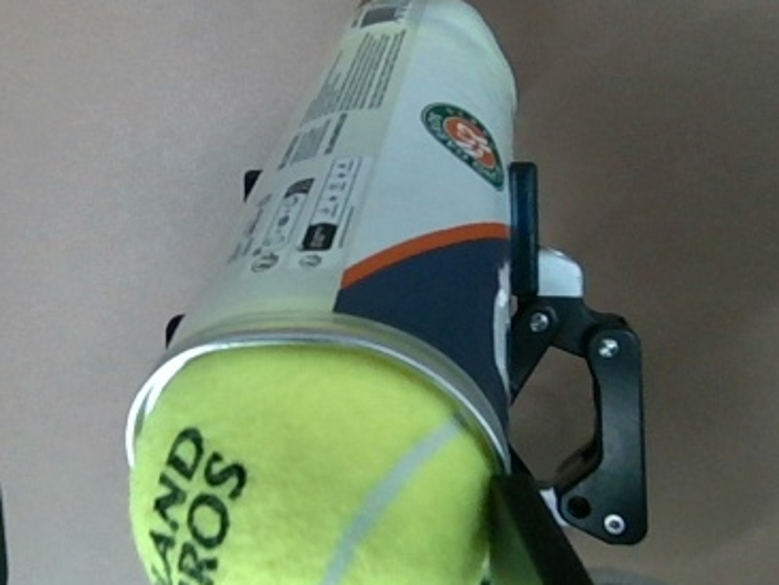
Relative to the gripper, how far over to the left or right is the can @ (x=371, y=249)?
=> right 2.4 centimeters
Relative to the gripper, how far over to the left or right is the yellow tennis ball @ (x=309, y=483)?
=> right 1.1 centimeters
